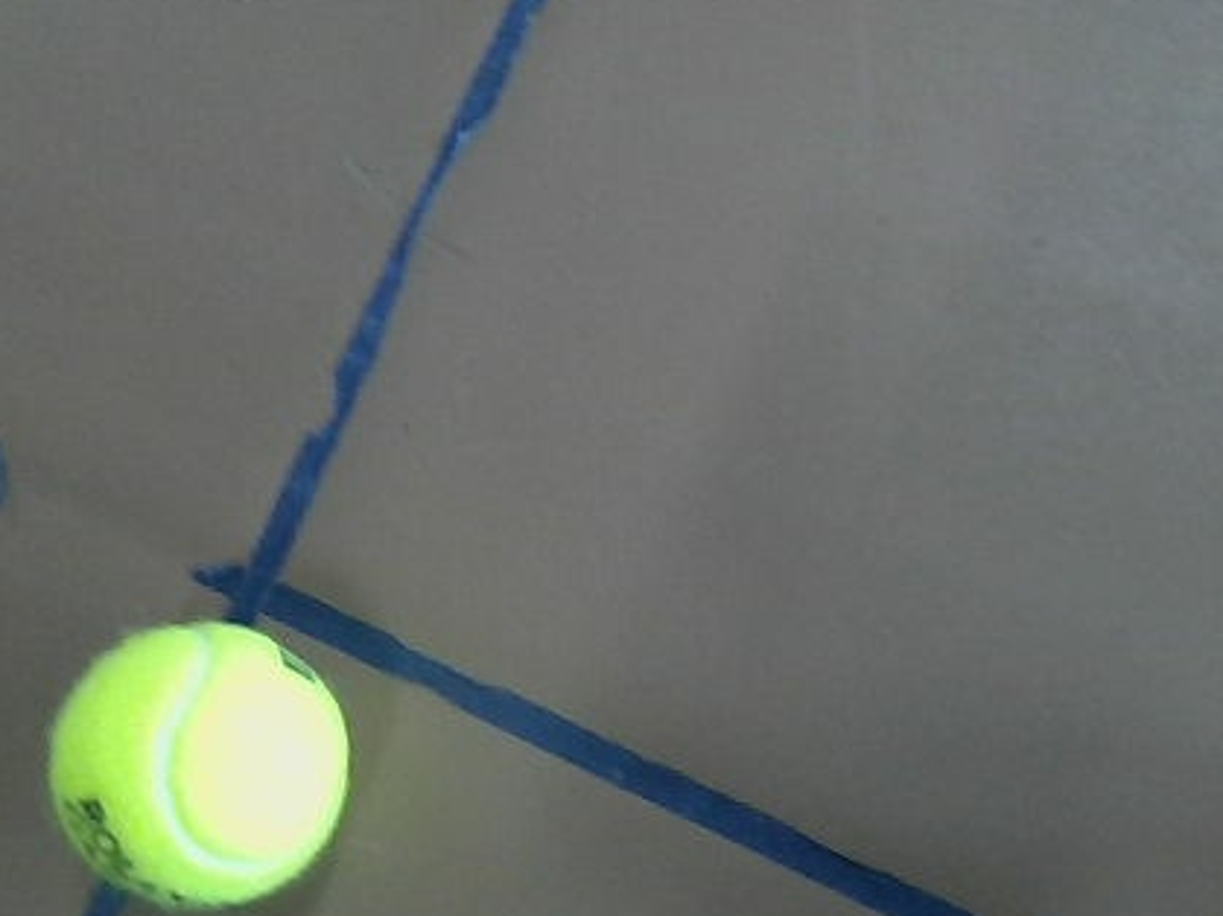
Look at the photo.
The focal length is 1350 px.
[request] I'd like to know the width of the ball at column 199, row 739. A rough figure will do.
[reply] 7 centimeters
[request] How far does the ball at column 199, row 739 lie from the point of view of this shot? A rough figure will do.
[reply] 31 centimeters
